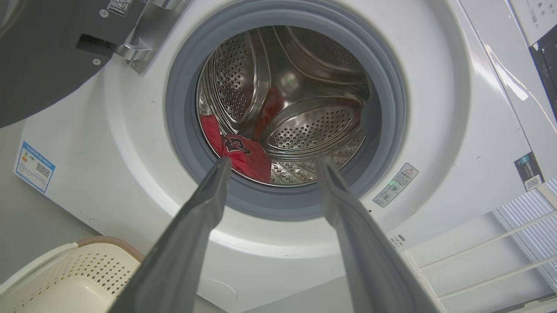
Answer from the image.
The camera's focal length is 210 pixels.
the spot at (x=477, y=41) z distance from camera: 21 centimetres
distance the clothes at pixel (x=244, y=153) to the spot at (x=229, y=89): 26 centimetres
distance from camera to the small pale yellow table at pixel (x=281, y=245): Small pale yellow table not visible
